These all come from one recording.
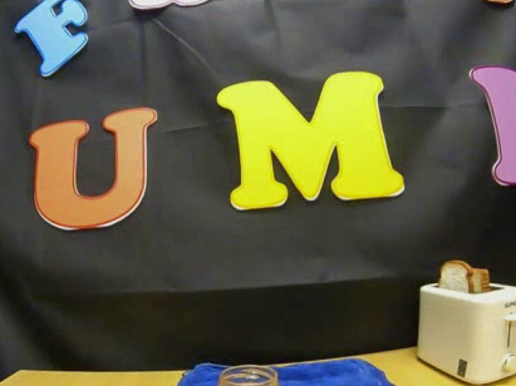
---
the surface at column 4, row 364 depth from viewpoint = 683 millimetres
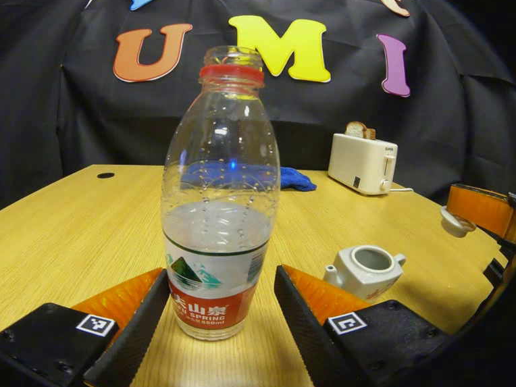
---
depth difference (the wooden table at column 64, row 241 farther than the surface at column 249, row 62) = 119 millimetres
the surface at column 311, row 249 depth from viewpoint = 283 millimetres
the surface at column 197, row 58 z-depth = 553 millimetres
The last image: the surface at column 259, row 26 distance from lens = 525 millimetres
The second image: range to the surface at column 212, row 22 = 509 millimetres
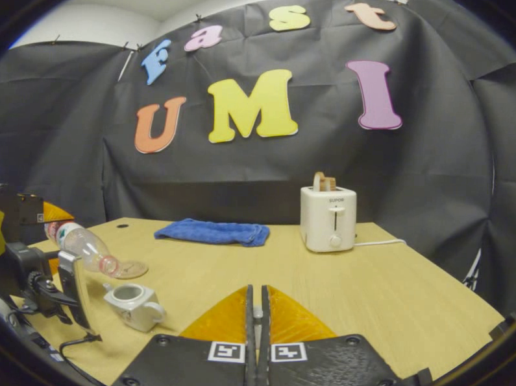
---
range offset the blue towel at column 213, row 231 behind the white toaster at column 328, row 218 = 187 millimetres
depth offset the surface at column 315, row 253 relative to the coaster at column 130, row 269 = 112 millimetres
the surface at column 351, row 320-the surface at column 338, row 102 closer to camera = The surface at column 351, row 320
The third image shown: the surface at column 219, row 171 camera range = 785 millimetres
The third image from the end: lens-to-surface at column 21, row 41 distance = 874 millimetres
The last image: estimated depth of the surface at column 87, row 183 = 872 millimetres
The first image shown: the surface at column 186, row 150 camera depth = 788 millimetres
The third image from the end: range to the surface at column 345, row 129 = 793 millimetres
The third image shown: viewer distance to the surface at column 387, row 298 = 241 millimetres
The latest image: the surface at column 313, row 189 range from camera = 589 millimetres
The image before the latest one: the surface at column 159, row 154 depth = 653 millimetres
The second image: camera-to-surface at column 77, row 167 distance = 612 millimetres
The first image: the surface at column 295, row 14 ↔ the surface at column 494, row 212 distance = 650 millimetres
